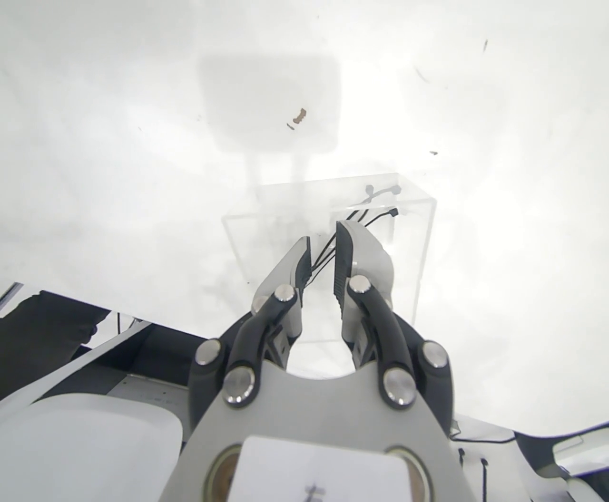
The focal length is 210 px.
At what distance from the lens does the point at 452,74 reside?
0.102m

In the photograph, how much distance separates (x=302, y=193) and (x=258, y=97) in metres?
0.054

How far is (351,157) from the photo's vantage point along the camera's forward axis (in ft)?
0.394

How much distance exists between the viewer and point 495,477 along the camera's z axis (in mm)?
2157

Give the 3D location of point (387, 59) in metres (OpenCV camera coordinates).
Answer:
(0.030, -0.082, 0.099)

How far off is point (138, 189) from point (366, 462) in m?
0.166

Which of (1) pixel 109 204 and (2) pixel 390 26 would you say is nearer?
(2) pixel 390 26

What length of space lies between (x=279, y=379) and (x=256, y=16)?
14.1cm

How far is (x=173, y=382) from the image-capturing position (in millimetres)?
456

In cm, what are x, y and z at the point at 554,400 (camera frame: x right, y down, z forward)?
(28.2, 20.2, 25.6)

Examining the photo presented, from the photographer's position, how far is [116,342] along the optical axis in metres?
0.354

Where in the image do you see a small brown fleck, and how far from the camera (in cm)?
(300,115), 11.0 cm

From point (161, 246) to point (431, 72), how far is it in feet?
0.632

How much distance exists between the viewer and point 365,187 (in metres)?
0.128

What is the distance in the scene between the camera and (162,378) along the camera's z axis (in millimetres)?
450

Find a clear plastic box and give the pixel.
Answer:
[418,200]

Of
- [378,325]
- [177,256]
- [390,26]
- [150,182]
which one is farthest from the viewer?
[177,256]

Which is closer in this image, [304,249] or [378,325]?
[378,325]

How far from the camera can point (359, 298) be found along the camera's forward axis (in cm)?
8.2
